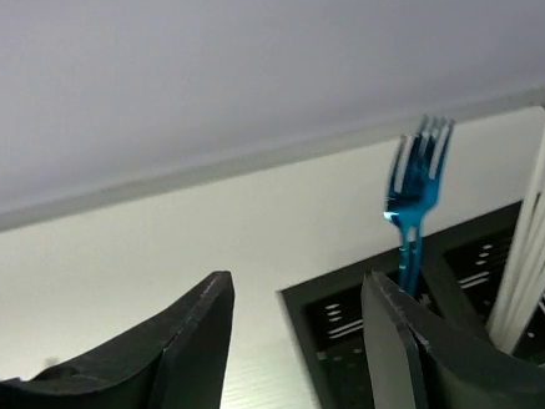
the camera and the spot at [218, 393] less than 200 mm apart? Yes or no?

Yes.

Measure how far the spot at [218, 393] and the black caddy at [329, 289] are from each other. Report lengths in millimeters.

176 mm.

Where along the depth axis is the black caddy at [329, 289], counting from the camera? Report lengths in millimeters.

297 mm.

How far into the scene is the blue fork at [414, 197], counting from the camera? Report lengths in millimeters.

284 mm.

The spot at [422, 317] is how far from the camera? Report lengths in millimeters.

100 mm.

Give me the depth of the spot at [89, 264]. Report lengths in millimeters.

492 mm.

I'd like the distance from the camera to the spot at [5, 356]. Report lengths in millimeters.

455 mm.

